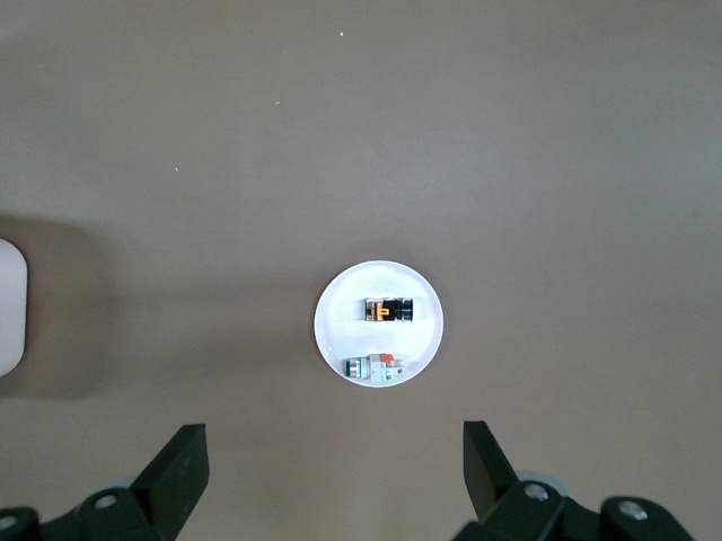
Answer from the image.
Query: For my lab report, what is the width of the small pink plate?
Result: around 18.7 centimeters
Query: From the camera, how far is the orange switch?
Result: around 60.1 centimeters
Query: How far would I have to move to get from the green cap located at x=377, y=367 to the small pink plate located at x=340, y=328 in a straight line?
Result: around 7.8 centimeters
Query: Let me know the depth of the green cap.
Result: around 62.1 centimeters
